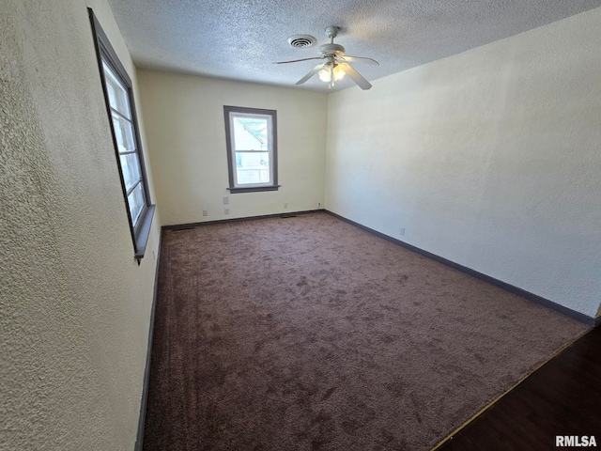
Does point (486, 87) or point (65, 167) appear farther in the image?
point (486, 87)

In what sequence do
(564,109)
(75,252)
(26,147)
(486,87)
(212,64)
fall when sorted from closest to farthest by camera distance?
(26,147) → (75,252) → (564,109) → (486,87) → (212,64)

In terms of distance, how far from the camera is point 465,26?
86.3 inches

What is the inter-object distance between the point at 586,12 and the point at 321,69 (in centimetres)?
205

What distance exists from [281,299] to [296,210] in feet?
10.2

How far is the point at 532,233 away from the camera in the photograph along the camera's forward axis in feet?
7.83

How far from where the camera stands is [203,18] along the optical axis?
2.11 meters

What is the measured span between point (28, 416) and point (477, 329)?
2.56 m

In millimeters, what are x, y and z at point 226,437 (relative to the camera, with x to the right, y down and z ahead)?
(-369, 1061, 1263)

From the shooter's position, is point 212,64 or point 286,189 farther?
point 286,189

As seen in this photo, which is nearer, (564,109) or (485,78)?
(564,109)

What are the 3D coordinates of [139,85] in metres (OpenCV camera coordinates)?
(-2.31, -2.01, 3.61)

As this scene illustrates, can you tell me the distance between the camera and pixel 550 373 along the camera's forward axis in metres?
1.67

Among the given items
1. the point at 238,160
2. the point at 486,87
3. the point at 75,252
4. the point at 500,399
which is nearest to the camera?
the point at 75,252

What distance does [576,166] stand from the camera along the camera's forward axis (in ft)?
6.82

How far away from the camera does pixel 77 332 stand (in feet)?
2.29

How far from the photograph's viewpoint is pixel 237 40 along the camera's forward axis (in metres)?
2.53

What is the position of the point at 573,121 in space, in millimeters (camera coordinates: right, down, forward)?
(2237, -851, 2066)

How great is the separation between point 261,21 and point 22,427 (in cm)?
268

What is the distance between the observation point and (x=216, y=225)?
457cm

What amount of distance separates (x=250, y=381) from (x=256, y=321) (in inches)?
22.5

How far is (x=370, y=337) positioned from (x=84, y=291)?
1814 millimetres

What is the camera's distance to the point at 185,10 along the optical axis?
6.57ft
